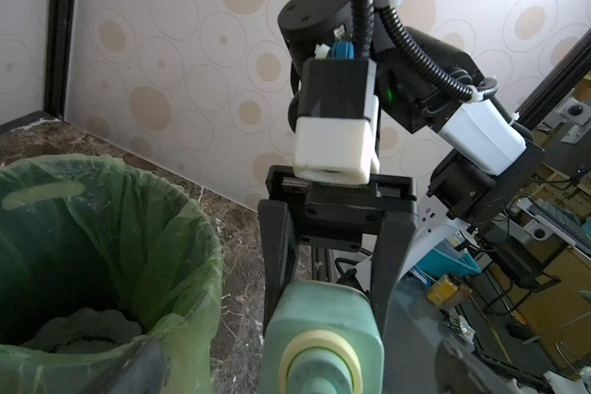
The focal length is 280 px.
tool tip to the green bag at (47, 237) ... 13.0 inches
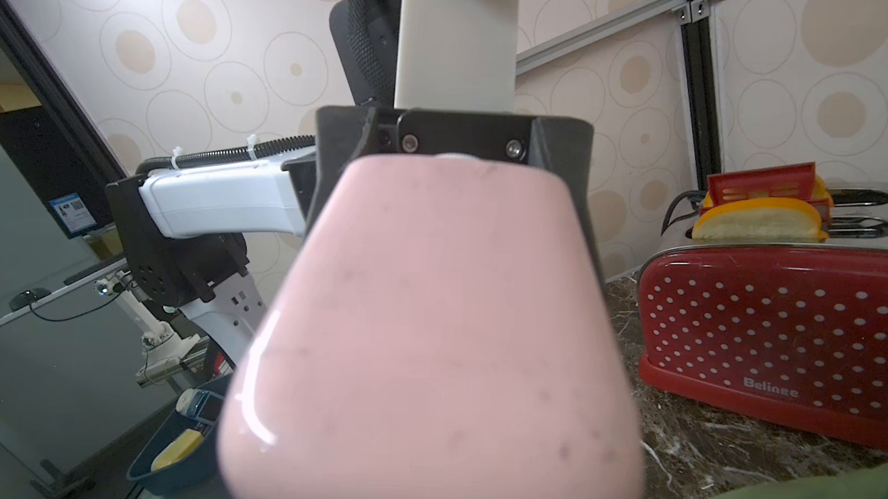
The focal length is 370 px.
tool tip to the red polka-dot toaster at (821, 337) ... 16.4 inches
